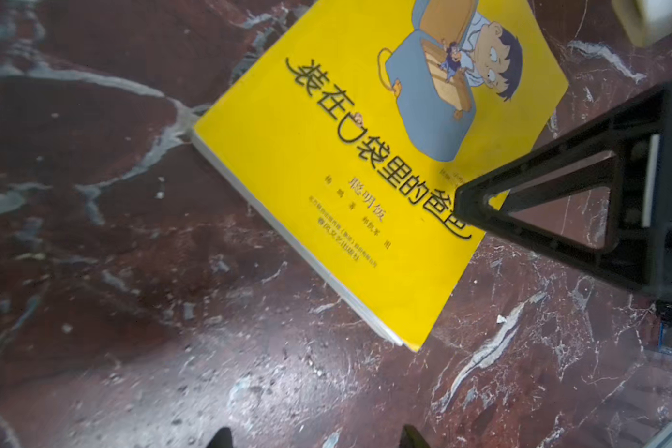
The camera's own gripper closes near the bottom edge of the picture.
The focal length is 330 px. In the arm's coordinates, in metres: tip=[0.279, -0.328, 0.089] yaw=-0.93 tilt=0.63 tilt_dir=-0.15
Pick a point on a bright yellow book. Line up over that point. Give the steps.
Bright yellow book: pixel (304, 168)
Going straight down, the gripper lands at: (248, 360)
Offset right in the image ≈ 0.022 m
Offset up in the image ≈ 0.086 m
Image right, in the arm's axes = (cos(yaw), sin(yaw)) = (cos(-0.93), sin(-0.93)) = (0.598, -0.802)
Image up, in the arm's axes = (-sin(yaw), cos(yaw)) = (0.802, 0.598)
Move = offset right × image right + offset up × image up = 0.022 × (0.598, -0.802) + 0.086 × (0.802, 0.598) = (0.082, 0.034) m
Goal = tip + move = (0.279, -0.328) + (0.082, 0.034) = (0.361, -0.294) m
Distance to move = √(0.082² + 0.034²) = 0.089 m
Lined up before moving (within 0.02 m)? 0.089 ≥ 0.02, so no
